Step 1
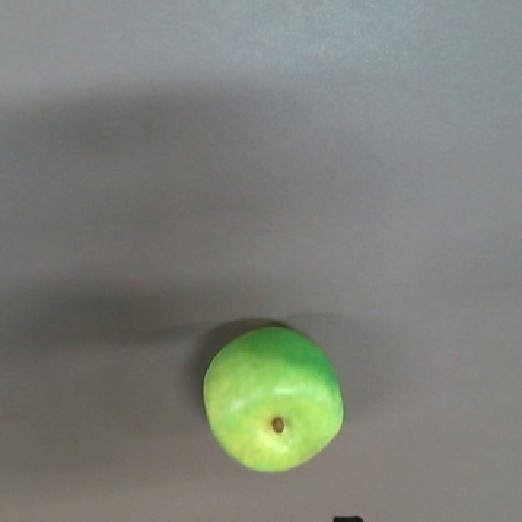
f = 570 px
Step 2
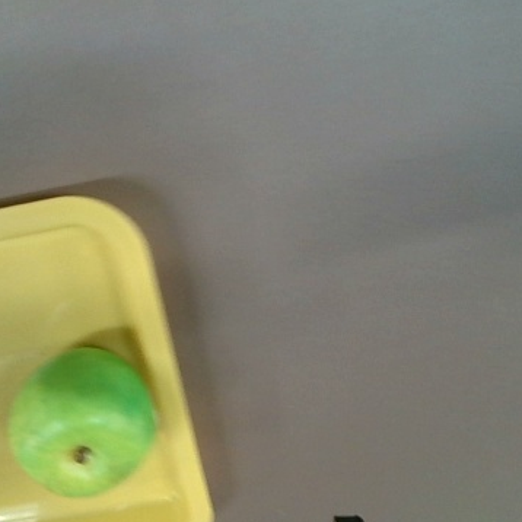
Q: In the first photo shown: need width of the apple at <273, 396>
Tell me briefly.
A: Roughly 8 cm.
